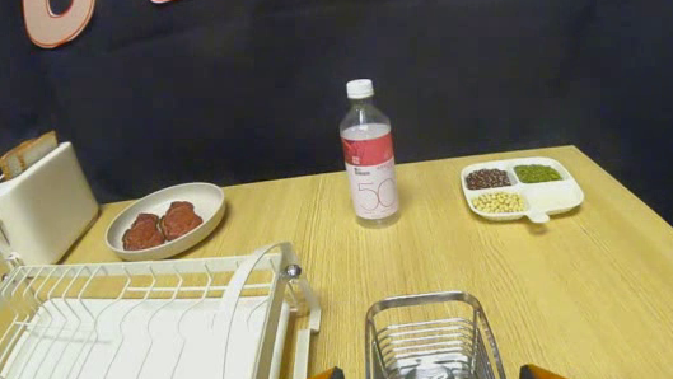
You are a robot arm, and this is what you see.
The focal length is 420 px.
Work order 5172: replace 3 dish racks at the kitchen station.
Q: Depth reading at the wooden table at column 646, row 318?
A: 26.5 cm.
Q: Looking at this photo, what's the depth of point column 215, row 94?
A: 71.3 cm.
Q: What distance separates point column 597, row 274 from the wooden table at column 646, row 318?
A: 8.0 cm.
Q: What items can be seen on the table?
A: Toaster, plate of brown food, bottle, divided dish, white rack, metal basket
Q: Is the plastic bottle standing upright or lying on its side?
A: The bottle is standing upright.
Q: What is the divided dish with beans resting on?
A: The wooden table
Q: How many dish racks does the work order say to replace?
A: The work order says to replace 3 dish racks.
